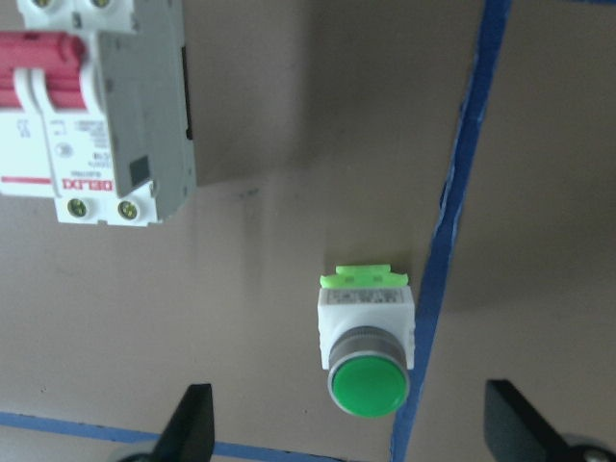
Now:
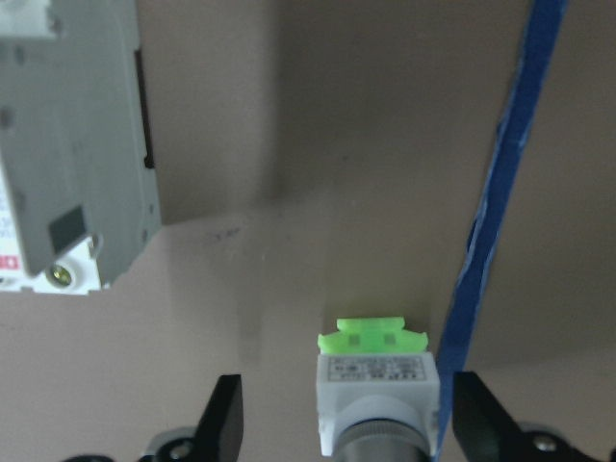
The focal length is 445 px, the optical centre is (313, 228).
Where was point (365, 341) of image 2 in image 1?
[358, 279]
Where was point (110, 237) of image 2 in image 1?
[163, 184]
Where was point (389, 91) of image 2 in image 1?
[375, 78]
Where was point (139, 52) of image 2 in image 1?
[184, 48]
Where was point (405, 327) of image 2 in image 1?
[391, 271]
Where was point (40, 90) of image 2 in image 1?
[127, 70]
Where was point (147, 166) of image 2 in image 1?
[188, 137]
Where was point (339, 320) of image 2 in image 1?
[338, 267]
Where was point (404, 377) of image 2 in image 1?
[387, 301]
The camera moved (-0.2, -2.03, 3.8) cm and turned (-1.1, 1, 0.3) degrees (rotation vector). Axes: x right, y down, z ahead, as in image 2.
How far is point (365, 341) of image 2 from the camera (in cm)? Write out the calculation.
In image 1: (358, 279)
Lens distortion: small
With the camera's turn undone = (358, 279) rotated by (1.1, -1, -0.3) degrees = (350, 270)
Parallax in y = 270 − 341 = -71 px
Pixels from centre = 270 − 228 = 42 px
Depth = (focal length × move down − pixels from centre × move ahead) ÷ parallax = (445 × (-2.03) − 42 × 3.8) ÷ (-71) = (-903.35 − 159.6) ÷ (-71) = -1062.95 ÷ (-71) = 15.0 cm
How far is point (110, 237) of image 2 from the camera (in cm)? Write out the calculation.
In image 1: (163, 184)
Lens distortion: small
With the camera's turn undone = (163, 184) rotated by (1.1, -1, -0.3) degrees = (154, 176)
Parallax in y = 176 − 237 = -61 px
Pixels from centre = 176 − 228 = -52 px
Depth = (focal length × move down − pixels from centre × move ahead) ÷ parallax = (445 × (-2.03) − (-52) × 3.8) ÷ (-61) = (-903.35 − (-197.6)) ÷ (-61) = -705.75 ÷ (-61) = 11.6 cm
